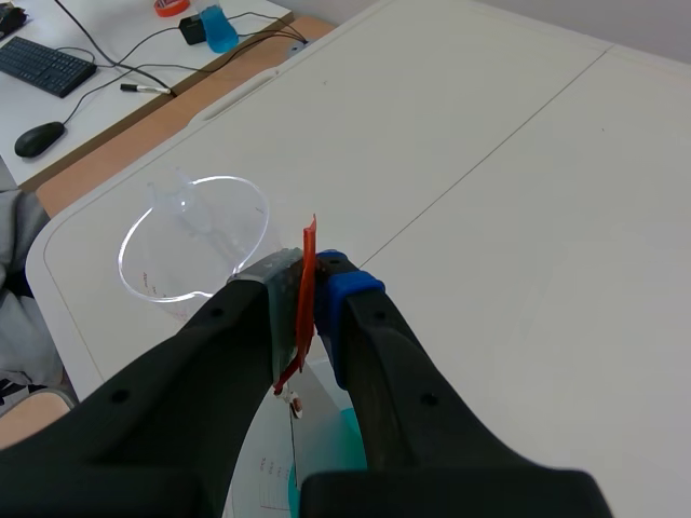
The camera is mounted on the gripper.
Give me the depth of the white side desk at (132, 22). (Unit: millimeters) Roughly is fine. Say it as you would aloud. one thousand one hundred nine millimetres
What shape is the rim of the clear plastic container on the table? The rim is rounded, with a small spout-like bump on one side.
please estimate depth for the pen at (137, 87)
(Unit: millimeters) Roughly is fine. Say it as you would aloud. nine hundred twelve millimetres
Using depth, how far is the pen at (137, 87) from the spot at (30, 71) (millimeters)? Roughly is fine. Say it as you would aloud. three hundred sixty-five millimetres
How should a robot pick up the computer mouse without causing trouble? Grip it gently by its sides and avoid tugging on its cable.
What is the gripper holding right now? A thin red-orange strip
